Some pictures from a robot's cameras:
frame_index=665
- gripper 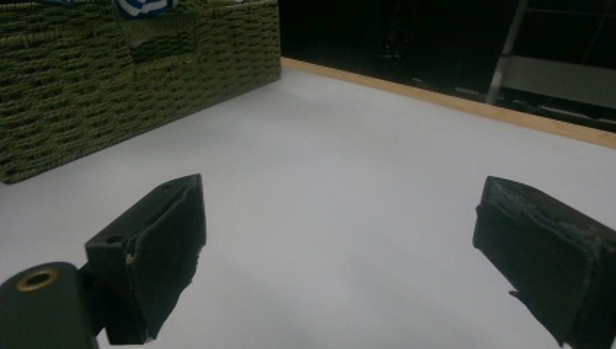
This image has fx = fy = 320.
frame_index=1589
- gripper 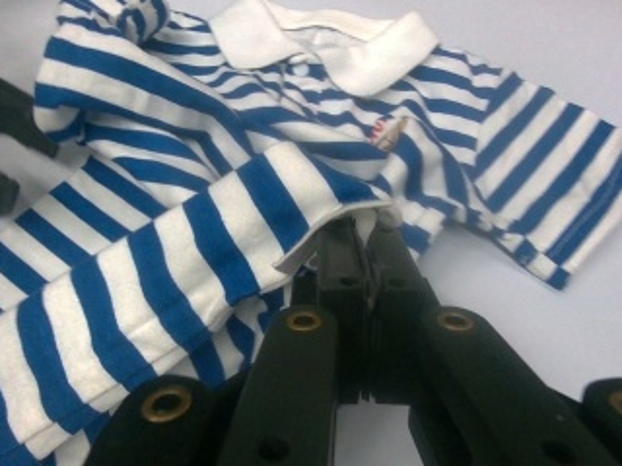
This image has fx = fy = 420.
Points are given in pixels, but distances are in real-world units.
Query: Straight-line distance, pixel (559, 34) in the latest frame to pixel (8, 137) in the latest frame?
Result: about 339 mm
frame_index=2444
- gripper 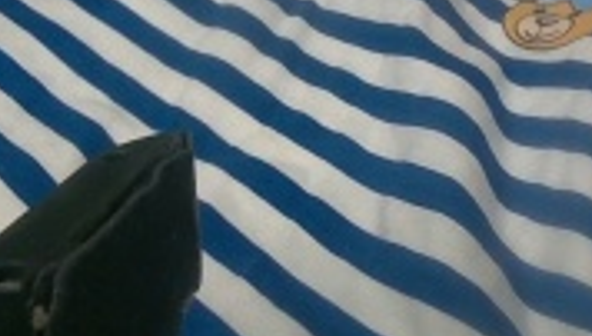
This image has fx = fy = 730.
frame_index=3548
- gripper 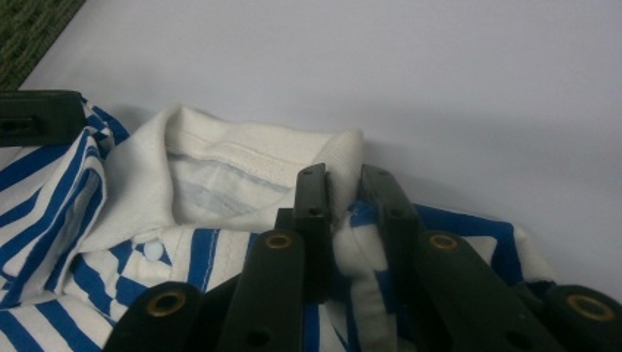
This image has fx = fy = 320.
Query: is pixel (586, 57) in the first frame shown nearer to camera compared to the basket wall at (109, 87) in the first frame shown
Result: no
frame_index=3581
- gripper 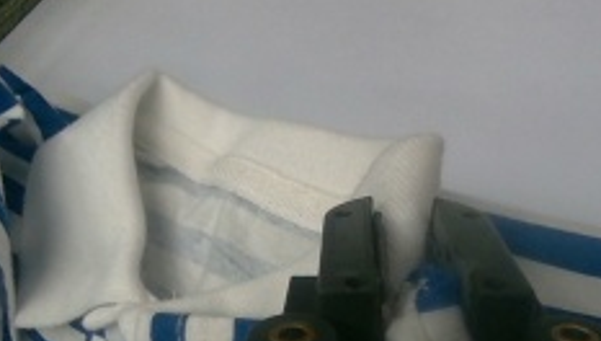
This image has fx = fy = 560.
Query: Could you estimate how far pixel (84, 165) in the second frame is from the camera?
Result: about 205 mm
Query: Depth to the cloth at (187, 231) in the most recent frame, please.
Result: about 161 mm
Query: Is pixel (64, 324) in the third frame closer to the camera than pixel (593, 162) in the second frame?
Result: yes
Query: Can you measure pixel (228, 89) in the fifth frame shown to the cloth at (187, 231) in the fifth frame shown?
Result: about 103 mm
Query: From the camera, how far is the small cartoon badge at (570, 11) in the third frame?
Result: about 195 mm
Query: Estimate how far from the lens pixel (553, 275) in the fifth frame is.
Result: about 114 mm
